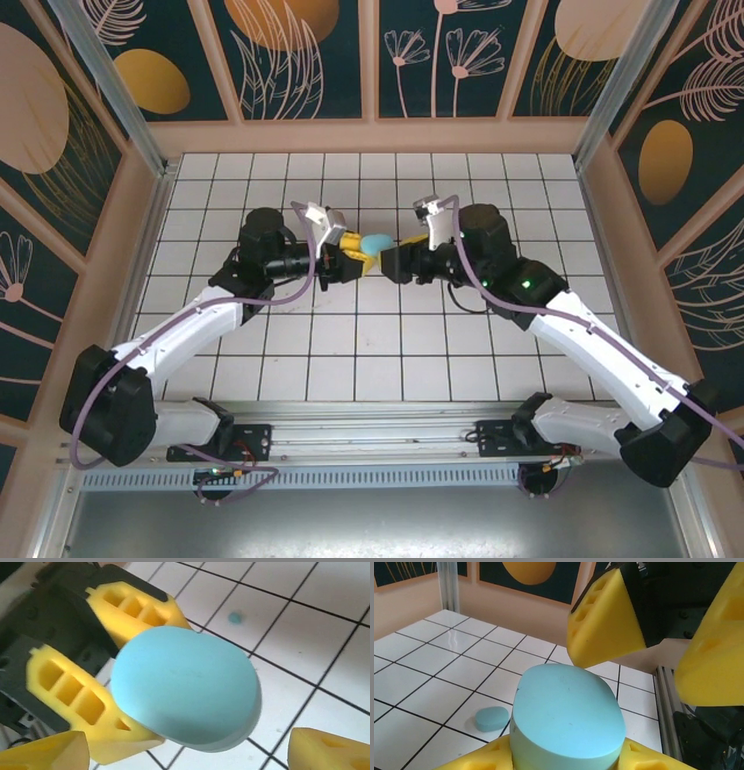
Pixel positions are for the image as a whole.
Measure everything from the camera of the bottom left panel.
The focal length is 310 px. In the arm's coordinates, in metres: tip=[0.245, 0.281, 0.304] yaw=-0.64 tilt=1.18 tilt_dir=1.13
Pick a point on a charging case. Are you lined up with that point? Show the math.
Charging case: at (185, 683)
Spot straight below the gripper: (196, 751)
Gap right in the picture ≈ 0.000 m
Gap up in the picture ≈ 0.021 m
Picture right, in the arm's axes = (cos(yaw), sin(yaw)) = (cos(-0.64), sin(-0.64)) = (0.802, -0.597)
Picture up, in the arm's axes = (-sin(yaw), cos(yaw)) = (0.597, 0.802)
Move = gap right · picture right + gap up · picture up = 0.000 · (0.802, -0.597) + 0.021 · (0.597, 0.802) = (0.013, 0.017) m
Target = tip + move = (0.245, 0.281) + (0.013, 0.017) = (0.258, 0.298) m
Distance to move = √(0.013² + 0.017²) = 0.021 m
Lined up (within 0.02 m)? 0.021 ≥ 0.02, so no
